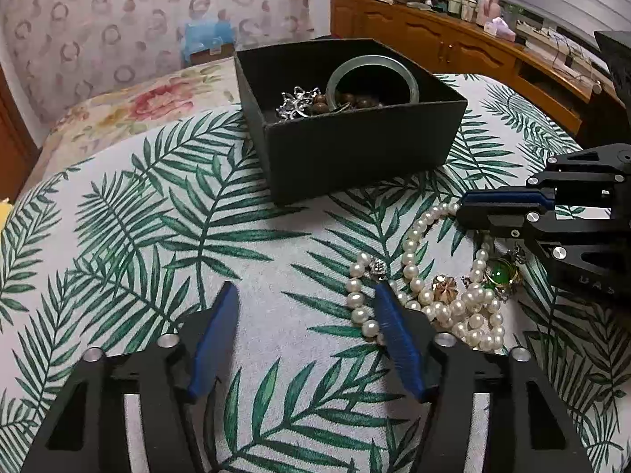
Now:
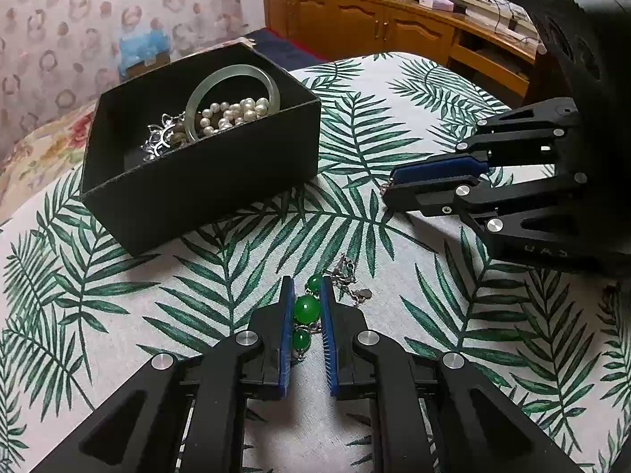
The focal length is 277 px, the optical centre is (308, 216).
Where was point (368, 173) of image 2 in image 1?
[480, 171]
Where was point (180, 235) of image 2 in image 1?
[327, 194]
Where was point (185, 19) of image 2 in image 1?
[253, 15]
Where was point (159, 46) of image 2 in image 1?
[225, 38]
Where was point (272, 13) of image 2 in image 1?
[338, 22]
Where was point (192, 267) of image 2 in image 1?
[345, 223]
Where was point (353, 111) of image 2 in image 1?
hidden
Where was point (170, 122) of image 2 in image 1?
[302, 95]
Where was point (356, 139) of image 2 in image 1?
[466, 143]
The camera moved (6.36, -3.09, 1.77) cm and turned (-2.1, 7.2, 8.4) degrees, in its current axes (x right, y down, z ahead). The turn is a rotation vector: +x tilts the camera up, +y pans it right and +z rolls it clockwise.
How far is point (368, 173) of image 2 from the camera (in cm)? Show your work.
In image 1: (480, 171)
Lens distortion: too large to triangulate
Depth by eye: about 18.0 cm
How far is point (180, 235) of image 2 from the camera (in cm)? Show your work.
In image 1: (327, 194)
Lens distortion: too large to triangulate
Depth by eye: about 14.9 cm
